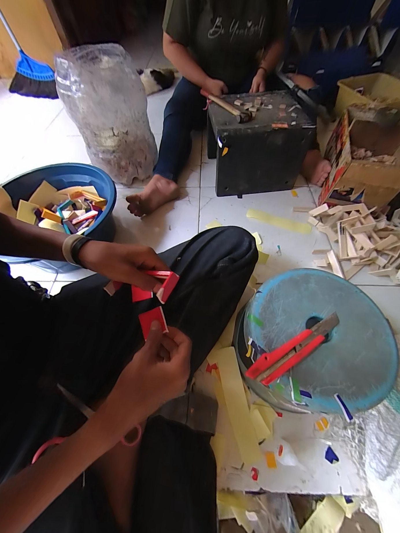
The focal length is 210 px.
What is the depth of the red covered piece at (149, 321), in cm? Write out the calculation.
Opposite edges: (157, 306), (164, 333)
True size across the line of sight ≈ 4.3 cm
Size in pixels = √((164 − 157)² + (333 − 306)²) = 28 px
Distance = focal length × true size ÷ size in pixels = 210 × 4.3 ÷ 28 = 32.2 cm
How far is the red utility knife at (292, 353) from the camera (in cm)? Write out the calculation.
Opposite edges: (251, 379), (337, 315)
True size across the line of sight ≈ 16.2 cm
Size in pixels = √((337 − 251)² + (379 − 315)²) = 107 px
Distance = focal length × true size ÷ size in pixels = 210 × 16.2 ÷ 107 = 31.8 cm
